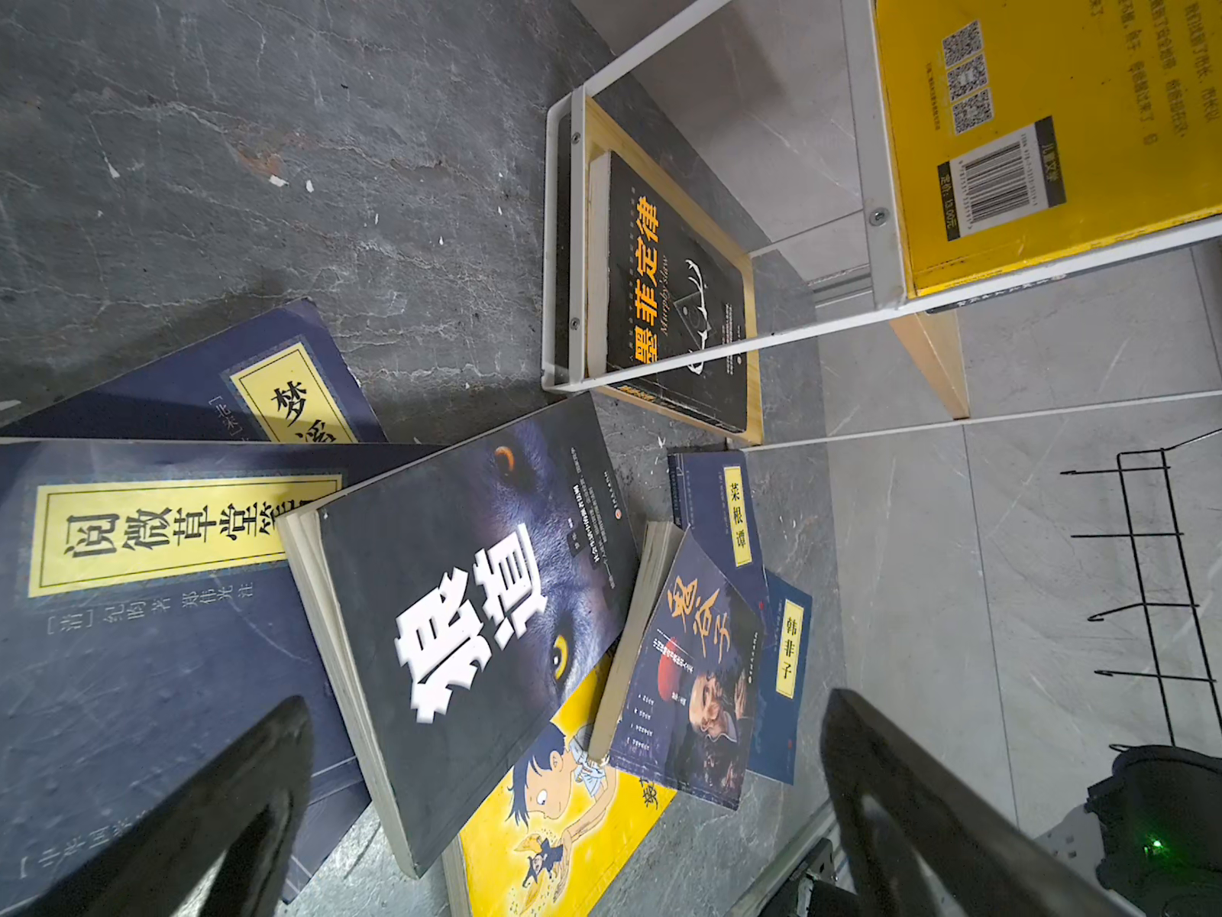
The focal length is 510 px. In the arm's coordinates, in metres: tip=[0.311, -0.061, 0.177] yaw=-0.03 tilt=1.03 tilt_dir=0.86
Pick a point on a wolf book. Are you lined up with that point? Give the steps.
Wolf book: at (473, 620)
Going straight down, the gripper lands at: (277, 659)
Error right in the image ≈ 0.077 m
Error up in the image ≈ 0.010 m
Image right, in the arm's axes = (cos(yaw), sin(yaw)) = (cos(-0.03), sin(-0.03)) = (1.000, -0.030)
Image up, in the arm's axes = (-sin(yaw), cos(yaw)) = (0.030, 1.000)
Move = error right × image right + error up × image up = 0.077 × (1.000, -0.030) + 0.010 × (0.030, 1.000) = (0.077, 0.008) m
Target = tip + move = (0.311, -0.061) + (0.077, 0.008) = (0.388, -0.053) m
Distance to move = √(0.077² + 0.008²) = 0.077 m
Lined up (within 0.02 m)? 0.077 ≥ 0.02, so no
